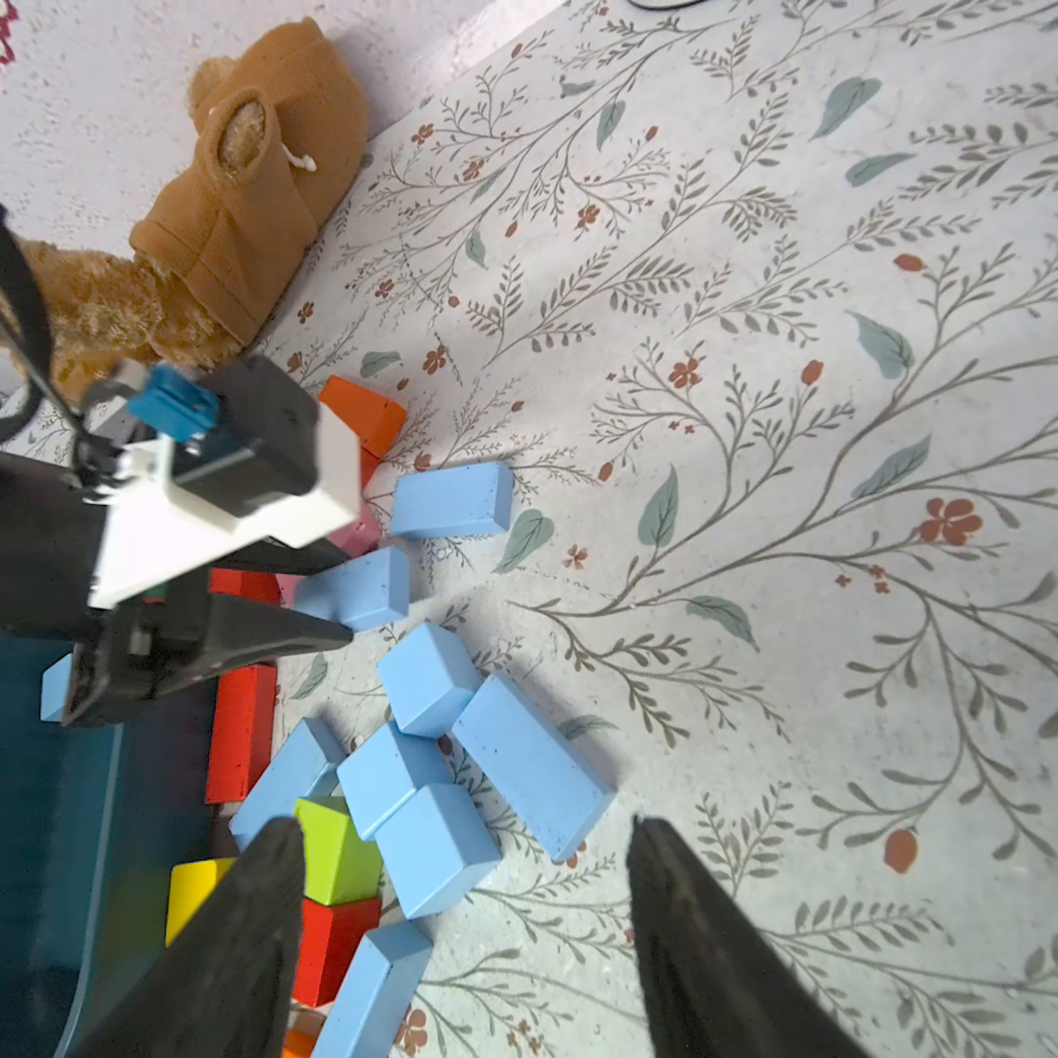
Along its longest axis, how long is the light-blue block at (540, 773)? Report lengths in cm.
6.1cm

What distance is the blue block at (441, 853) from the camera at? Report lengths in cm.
20.9cm

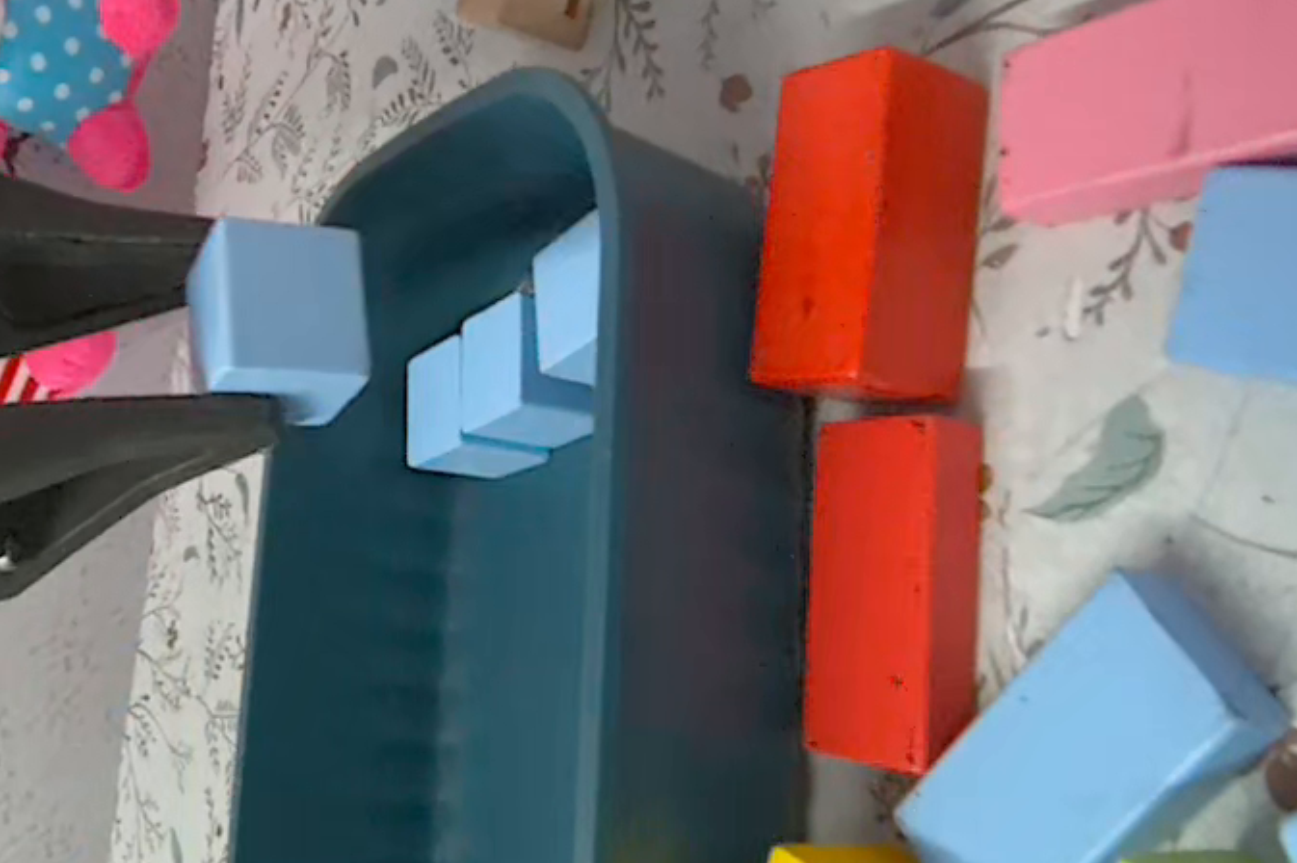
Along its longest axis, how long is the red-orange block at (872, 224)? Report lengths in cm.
6.1cm

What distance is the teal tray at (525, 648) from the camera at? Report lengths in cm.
36.0cm

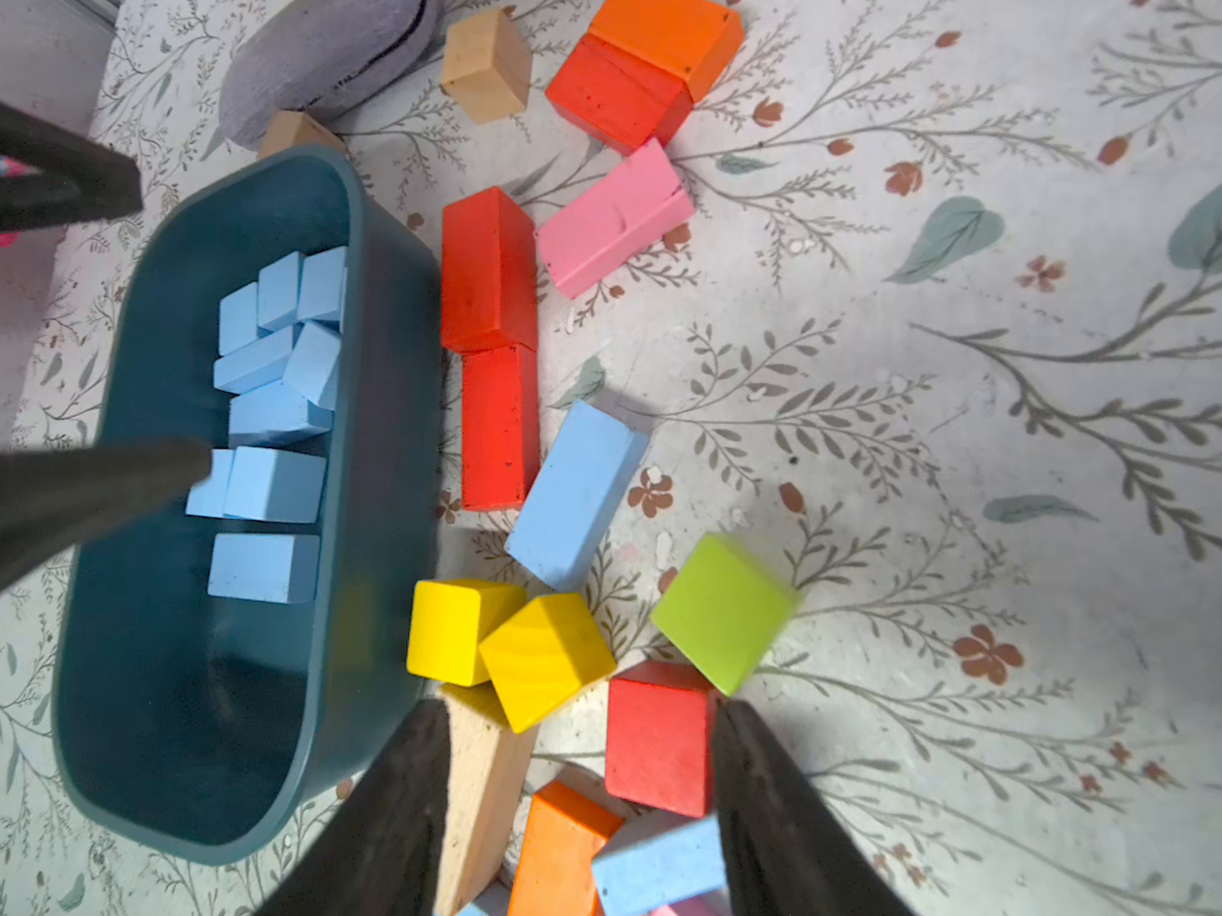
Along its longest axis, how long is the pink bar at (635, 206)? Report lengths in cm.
5.9cm

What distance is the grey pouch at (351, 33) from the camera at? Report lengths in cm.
28.7cm

